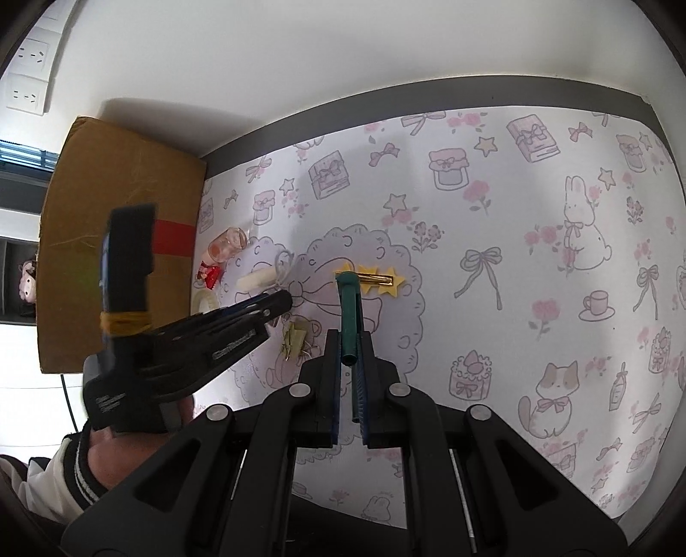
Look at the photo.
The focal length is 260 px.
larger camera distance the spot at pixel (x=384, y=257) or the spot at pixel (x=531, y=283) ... spot at pixel (x=384, y=257)
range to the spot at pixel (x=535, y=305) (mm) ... 147
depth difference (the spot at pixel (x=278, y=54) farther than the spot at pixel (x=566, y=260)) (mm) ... 29
